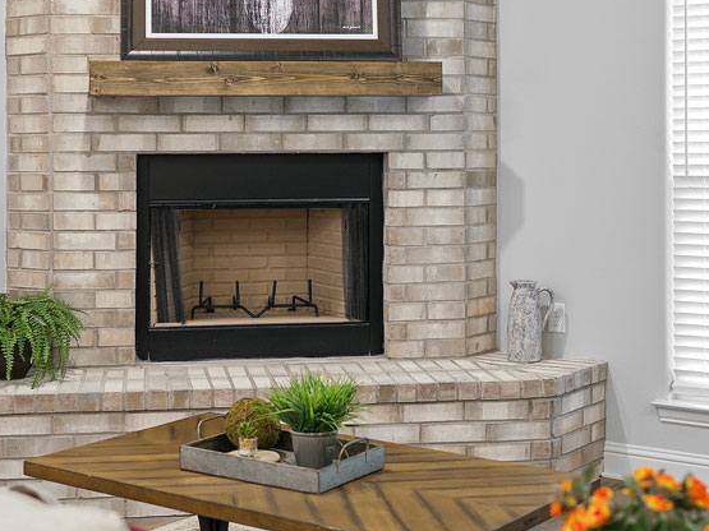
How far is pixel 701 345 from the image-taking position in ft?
15.6

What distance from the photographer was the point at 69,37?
15.4ft

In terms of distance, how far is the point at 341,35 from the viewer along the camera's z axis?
477cm

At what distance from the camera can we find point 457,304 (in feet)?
16.4

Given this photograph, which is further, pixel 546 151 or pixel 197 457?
pixel 546 151

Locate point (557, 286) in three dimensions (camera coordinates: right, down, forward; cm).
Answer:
(84, 9, 505)

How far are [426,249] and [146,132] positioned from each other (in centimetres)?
121

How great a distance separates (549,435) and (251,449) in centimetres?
184

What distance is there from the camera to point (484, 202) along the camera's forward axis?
5081 mm

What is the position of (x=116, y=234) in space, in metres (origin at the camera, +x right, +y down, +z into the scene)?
(-0.93, -0.12, 4.79)

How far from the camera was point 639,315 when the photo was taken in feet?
16.0

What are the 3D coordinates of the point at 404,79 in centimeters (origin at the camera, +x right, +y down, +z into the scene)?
(19, -72, 473)

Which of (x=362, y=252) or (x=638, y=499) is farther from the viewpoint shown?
(x=362, y=252)

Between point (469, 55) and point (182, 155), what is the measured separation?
1231mm

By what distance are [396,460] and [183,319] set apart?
194cm

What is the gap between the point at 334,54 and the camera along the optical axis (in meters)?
4.76

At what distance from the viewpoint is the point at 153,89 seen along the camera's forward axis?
461cm

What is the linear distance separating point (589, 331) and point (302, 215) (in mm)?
1277

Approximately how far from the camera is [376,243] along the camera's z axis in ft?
16.4

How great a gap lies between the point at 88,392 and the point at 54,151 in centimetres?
99

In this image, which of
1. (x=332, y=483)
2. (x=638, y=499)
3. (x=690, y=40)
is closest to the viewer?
(x=638, y=499)

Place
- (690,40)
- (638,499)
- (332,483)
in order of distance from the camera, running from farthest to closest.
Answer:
(690,40)
(332,483)
(638,499)

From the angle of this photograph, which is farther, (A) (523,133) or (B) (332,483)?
(A) (523,133)
